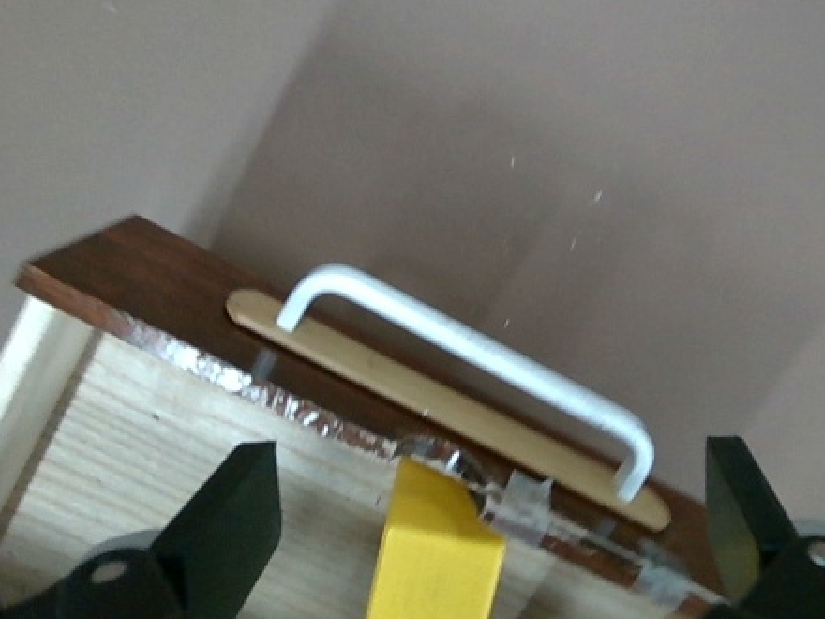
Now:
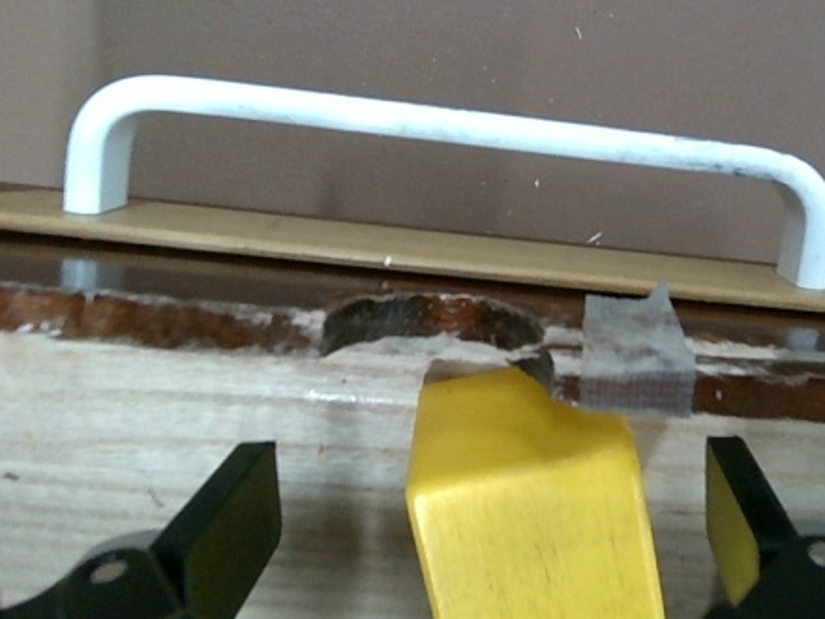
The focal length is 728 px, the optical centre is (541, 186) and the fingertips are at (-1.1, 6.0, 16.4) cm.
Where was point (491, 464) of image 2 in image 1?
[433, 528]
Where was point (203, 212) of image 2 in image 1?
[337, 339]
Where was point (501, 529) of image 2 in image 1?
[424, 561]
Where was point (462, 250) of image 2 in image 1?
[463, 414]
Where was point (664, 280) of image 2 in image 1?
[554, 471]
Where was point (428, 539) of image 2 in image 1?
[386, 551]
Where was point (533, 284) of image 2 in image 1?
[491, 451]
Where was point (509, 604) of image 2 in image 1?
[411, 597]
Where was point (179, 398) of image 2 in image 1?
[267, 412]
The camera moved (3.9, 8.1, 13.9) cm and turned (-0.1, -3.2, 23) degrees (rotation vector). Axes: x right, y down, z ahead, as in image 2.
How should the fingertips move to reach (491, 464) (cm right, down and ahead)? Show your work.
Match in image 1: (433, 528)
Lens distortion: small
Corrected for the turn = (433, 528) rotated by (0.1, 3.2, -23) degrees = (614, 533)
Disparity in x = 614 - 491 = 123 px
Pixels from centre = 614 - 541 = 73 px
Depth = (focal length * move right - pixels from centre * move ahead) / disparity = (728 * 3.9 - 73 * 13.9) / 123 = (2839.2 - 1014.7) / 123 = 1824.5 / 123 = 14.8 cm
Right of the camera = (x - centre x) * depth / focal length = (491 - 541) * 14.8 / 728 = -1.0 cm
Down from the camera = (y - centre y) * depth / focal length = (464 - 186) * 14.8 / 728 = 5.7 cm
From the fingertips = (right, down, depth) - fingertips = (-1.0, 5.7, 14.8) - (-1.1, 6.0, 16.4) = (0.1, -0.3, -1.6) cm
Between the fingers? yes
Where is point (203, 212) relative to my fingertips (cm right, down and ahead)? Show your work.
Match in image 1: (337, 339)
Lens distortion: small
Corrected for the turn = (337, 339) rotated by (0.1, 3.2, -23) degrees = (454, 395)
Disparity in x = 454 - 203 = 251 px
Pixels from centre = 454 - 541 = -87 px
Depth = (focal length * move right - pixels from centre * move ahead) / disparity = (728 * 3.9 - (-87) * 13.9) / 251 = (2839.2 - (-1209.3)) / 251 = 4048.5 / 251 = 16.1 cm
Right of the camera = (x - centre x) * depth / focal length = (203 - 541) * 16.1 / 728 = -7.5 cm
Down from the camera = (y - centre y) * depth / focal length = (212 - 186) * 16.1 / 728 = 0.6 cm
From the fingertips = (right, down, depth) - fingertips = (-7.5, 0.6, 16.1) - (-1.1, 6.0, 16.4) = (-6.4, -5.4, -0.3) cm
Between the fingers? no
